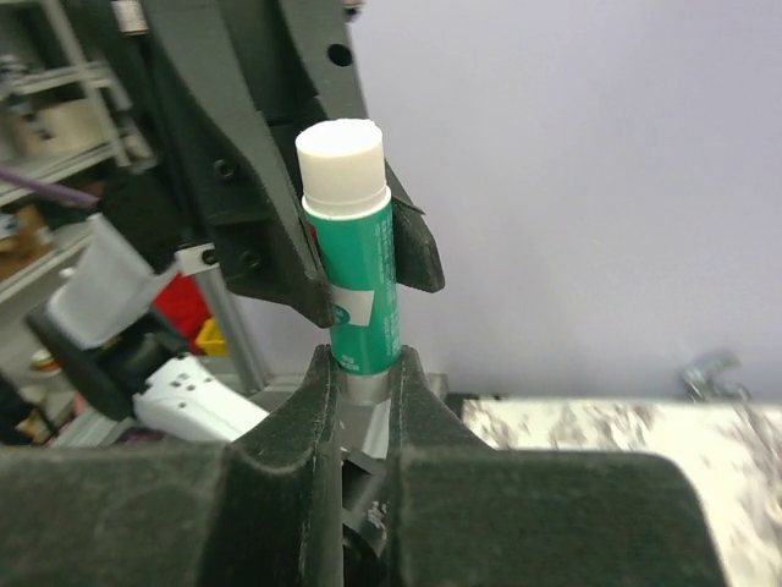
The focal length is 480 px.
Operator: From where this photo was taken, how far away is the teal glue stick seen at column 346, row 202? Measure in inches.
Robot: From the lens, the teal glue stick seen at column 346, row 202 is about 3.7 in away.
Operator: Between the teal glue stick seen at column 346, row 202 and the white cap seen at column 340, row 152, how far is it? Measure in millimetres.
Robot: The segment joining the white cap seen at column 340, row 152 and the teal glue stick seen at column 346, row 202 has a length of 10 mm.
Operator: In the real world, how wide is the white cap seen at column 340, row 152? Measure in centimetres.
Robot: To grasp the white cap seen at column 340, row 152, the gripper must open about 1.6 cm.
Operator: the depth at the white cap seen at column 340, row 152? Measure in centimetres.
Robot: The camera sees the white cap seen at column 340, row 152 at a depth of 8.9 cm.
